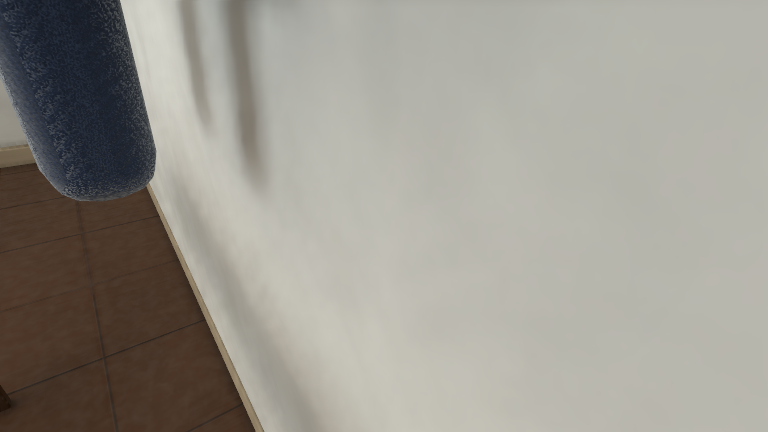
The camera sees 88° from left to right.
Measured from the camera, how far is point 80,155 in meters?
0.428

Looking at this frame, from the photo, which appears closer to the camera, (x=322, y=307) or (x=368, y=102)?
(x=368, y=102)

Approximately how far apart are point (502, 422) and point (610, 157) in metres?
0.201

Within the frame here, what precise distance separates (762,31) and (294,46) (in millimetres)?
349

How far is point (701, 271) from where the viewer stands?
0.510 feet

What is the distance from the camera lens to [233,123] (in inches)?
24.47

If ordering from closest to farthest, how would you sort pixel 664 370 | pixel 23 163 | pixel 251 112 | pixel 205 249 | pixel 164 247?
pixel 664 370 < pixel 251 112 < pixel 205 249 < pixel 164 247 < pixel 23 163

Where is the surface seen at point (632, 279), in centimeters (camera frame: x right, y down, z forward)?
(11.1, 2.8, 17.8)

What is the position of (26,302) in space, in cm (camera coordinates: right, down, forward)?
(-149.5, 36.2, 166.4)

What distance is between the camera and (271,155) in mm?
519

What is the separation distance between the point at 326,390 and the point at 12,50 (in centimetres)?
53.4

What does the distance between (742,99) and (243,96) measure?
53.5 cm

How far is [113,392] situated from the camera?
4.504 feet

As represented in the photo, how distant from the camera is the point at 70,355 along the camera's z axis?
4.845ft

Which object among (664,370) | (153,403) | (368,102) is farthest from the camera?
(153,403)

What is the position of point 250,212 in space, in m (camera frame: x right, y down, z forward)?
(-0.227, -0.006, 0.678)

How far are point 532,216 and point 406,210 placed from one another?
4.40 inches

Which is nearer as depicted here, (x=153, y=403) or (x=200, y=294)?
(x=153, y=403)

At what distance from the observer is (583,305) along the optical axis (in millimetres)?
202

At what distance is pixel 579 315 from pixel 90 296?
2065 millimetres

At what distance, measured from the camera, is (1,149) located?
8.200 ft

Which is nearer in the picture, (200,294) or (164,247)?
(200,294)

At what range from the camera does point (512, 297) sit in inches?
9.45
